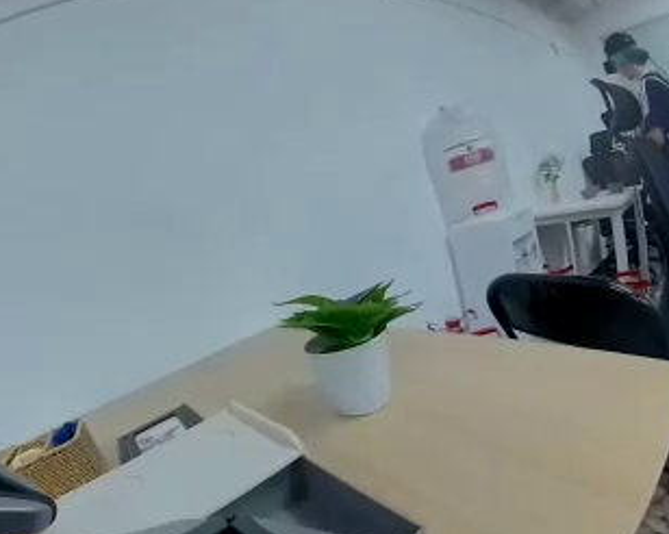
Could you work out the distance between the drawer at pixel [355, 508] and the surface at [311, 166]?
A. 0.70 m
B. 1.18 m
B. 1.18 m
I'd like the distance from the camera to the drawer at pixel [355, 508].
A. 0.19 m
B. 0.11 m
A. 0.19 m
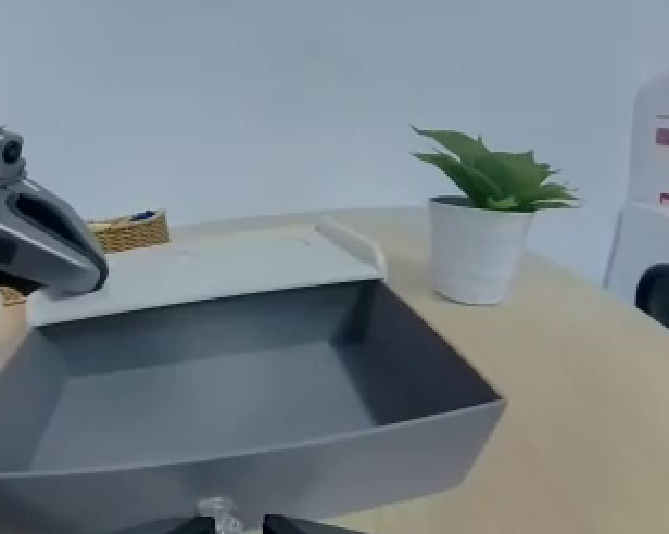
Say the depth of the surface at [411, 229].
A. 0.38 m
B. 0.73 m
B. 0.73 m
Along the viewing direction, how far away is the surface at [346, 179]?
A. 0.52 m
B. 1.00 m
B. 1.00 m
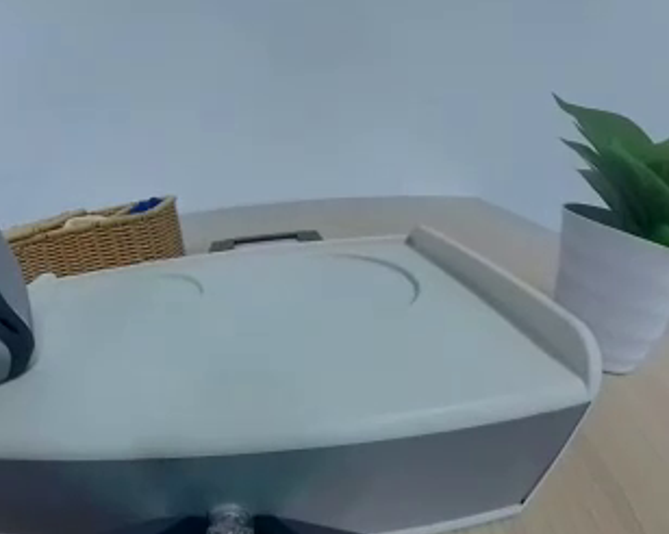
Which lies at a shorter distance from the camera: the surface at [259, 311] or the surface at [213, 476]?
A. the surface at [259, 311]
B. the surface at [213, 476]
B. the surface at [213, 476]
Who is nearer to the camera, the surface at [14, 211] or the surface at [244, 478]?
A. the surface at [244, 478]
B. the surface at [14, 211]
A. the surface at [244, 478]
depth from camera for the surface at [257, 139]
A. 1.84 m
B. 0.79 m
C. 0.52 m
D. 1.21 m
B. 0.79 m
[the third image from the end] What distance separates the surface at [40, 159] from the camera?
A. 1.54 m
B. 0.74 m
B. 0.74 m
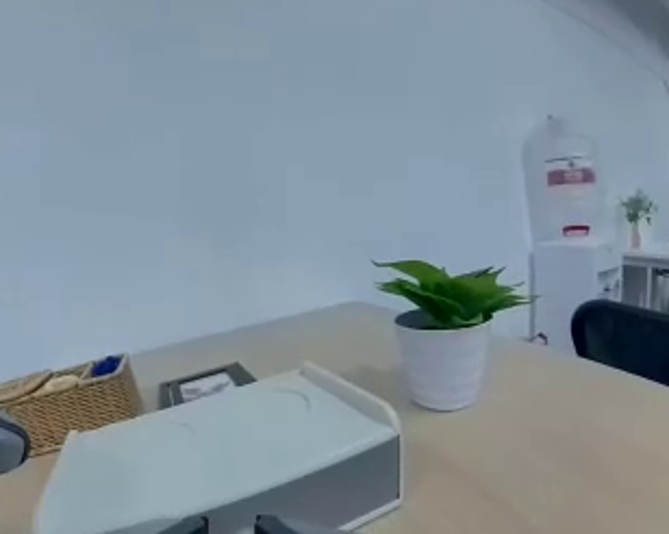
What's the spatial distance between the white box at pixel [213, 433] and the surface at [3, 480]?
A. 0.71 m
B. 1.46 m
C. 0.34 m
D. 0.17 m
C. 0.34 m
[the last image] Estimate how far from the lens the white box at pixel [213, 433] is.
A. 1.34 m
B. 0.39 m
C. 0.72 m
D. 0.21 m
D. 0.21 m
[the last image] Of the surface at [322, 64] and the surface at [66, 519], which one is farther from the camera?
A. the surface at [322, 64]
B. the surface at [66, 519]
A. the surface at [322, 64]
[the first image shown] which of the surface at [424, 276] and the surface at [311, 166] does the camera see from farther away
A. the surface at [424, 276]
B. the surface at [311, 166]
A. the surface at [424, 276]
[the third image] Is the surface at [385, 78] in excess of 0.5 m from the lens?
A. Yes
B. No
A. Yes
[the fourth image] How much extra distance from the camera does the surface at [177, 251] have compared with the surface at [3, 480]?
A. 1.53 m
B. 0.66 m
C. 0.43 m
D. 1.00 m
B. 0.66 m
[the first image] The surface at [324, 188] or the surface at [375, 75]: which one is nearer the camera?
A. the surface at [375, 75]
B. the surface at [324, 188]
B. the surface at [324, 188]
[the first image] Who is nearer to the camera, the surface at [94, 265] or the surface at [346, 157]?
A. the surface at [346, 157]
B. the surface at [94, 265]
B. the surface at [94, 265]
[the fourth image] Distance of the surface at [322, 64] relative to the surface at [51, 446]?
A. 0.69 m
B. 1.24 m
B. 1.24 m
